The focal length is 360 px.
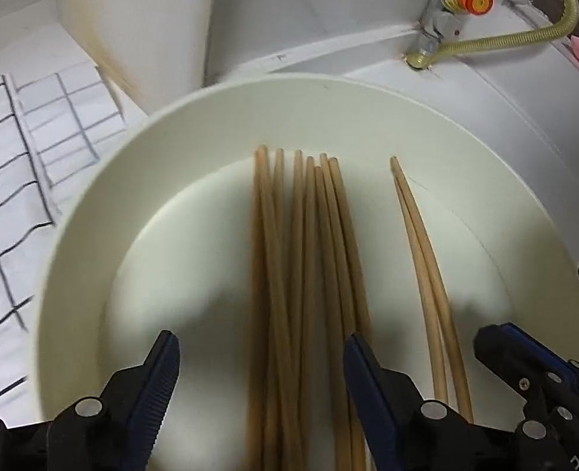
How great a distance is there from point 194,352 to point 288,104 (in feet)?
0.48

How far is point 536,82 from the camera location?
0.32 metres

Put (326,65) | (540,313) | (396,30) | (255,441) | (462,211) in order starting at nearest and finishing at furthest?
(255,441), (540,313), (462,211), (326,65), (396,30)

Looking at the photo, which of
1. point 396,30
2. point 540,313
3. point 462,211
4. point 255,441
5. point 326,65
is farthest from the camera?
point 396,30

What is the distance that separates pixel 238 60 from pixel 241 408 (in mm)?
231

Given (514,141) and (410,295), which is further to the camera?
(514,141)

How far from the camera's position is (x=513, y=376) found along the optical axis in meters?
0.13

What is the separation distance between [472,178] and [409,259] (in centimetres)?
7.7

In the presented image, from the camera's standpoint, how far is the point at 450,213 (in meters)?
0.25

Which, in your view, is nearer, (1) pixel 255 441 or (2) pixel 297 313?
(1) pixel 255 441

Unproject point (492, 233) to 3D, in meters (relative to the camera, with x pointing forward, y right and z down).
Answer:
(0.235, 0.149, -0.002)

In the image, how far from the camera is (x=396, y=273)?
0.21 m

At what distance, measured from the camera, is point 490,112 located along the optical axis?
377mm

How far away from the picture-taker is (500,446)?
2.54 inches

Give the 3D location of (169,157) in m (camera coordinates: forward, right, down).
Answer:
(0.175, -0.061, -0.040)

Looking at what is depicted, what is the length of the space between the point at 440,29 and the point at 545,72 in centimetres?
13.6

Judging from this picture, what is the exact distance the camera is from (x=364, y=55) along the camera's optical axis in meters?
0.34

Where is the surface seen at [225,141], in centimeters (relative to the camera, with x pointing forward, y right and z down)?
(20.2, -3.7, -5.4)

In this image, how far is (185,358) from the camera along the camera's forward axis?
0.528 feet

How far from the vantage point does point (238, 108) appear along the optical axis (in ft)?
0.62

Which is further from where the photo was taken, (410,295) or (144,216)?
(410,295)

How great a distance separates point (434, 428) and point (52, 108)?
0.31 meters

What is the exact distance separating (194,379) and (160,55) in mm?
195
